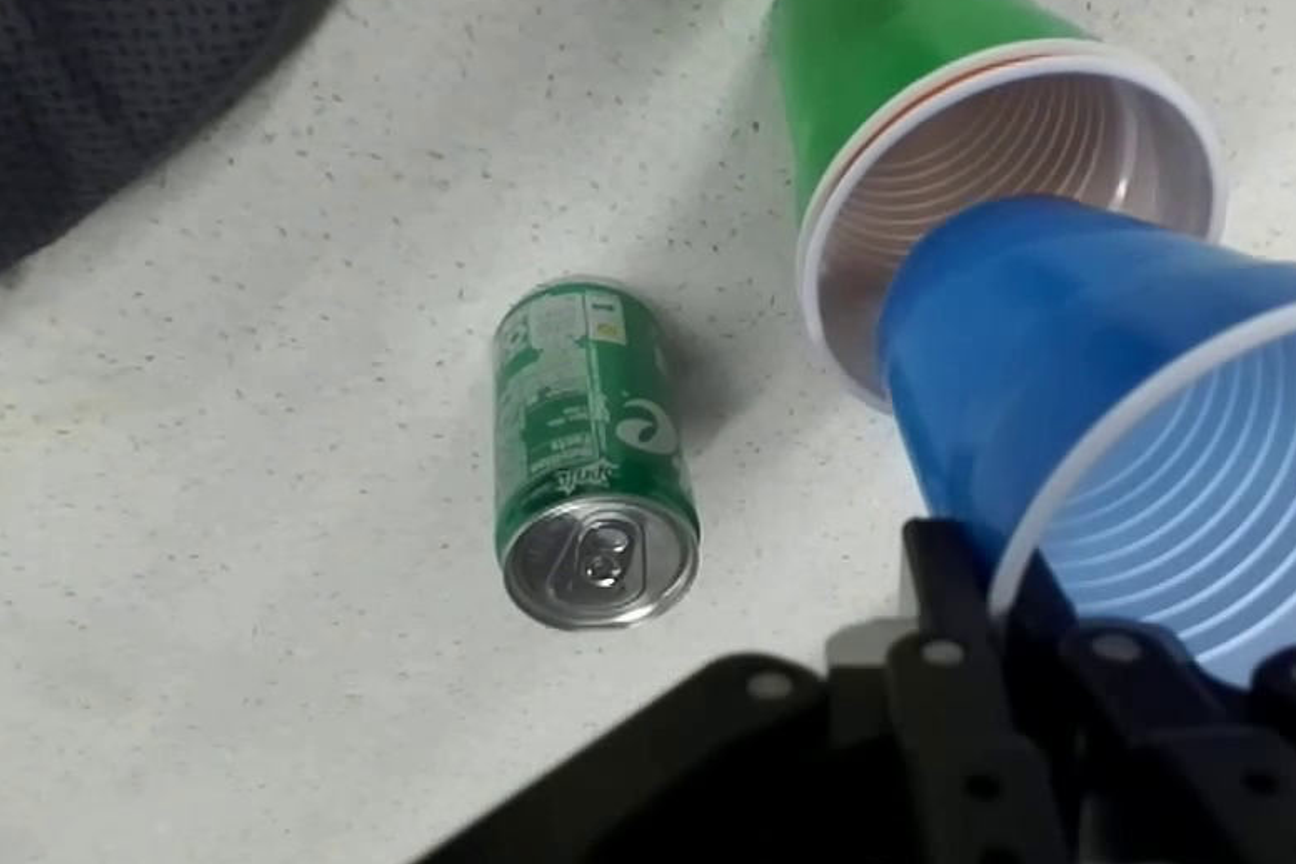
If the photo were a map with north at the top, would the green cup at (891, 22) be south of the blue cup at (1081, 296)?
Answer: no
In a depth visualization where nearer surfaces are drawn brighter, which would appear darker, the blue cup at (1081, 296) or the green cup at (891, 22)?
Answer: the green cup
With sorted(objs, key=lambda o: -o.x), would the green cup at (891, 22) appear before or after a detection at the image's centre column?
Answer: before
